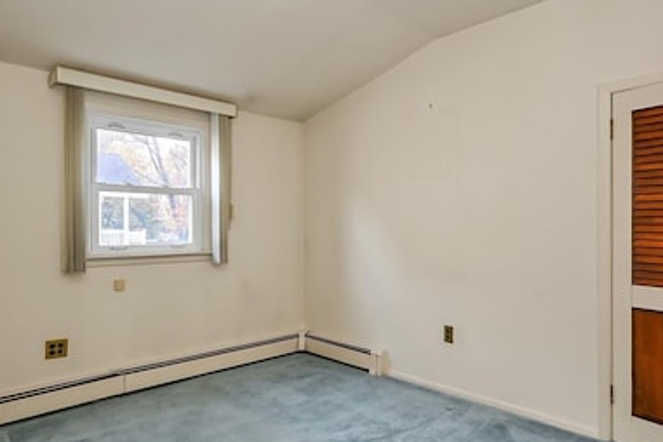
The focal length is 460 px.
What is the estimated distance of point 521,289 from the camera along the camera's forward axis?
2879mm

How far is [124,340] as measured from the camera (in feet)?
11.3

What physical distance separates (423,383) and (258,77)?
266 centimetres

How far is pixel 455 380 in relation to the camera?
3249mm

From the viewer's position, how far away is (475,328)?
10.3 feet

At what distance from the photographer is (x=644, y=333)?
7.80 feet

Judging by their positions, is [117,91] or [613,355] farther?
[117,91]

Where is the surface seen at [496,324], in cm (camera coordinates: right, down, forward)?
(110, 68, 301)

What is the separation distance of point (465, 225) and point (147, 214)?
2.41 meters

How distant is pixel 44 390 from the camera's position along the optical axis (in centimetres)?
305

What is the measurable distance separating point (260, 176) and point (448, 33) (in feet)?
6.66

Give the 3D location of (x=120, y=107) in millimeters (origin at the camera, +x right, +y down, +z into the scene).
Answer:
(-1514, -827, 3461)

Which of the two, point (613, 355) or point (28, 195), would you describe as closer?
point (613, 355)

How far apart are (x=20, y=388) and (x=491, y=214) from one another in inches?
126

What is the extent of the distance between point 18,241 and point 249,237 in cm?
172

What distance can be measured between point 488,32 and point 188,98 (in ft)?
7.40

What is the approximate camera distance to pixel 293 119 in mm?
4500

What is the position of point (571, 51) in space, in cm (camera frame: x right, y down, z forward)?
(142, -100, 266)

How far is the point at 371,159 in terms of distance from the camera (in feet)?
12.9

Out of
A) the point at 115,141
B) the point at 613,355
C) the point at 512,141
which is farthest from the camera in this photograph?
the point at 115,141

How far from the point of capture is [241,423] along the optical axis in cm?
287

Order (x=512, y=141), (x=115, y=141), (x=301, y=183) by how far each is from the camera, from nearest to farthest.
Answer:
1. (x=512, y=141)
2. (x=115, y=141)
3. (x=301, y=183)
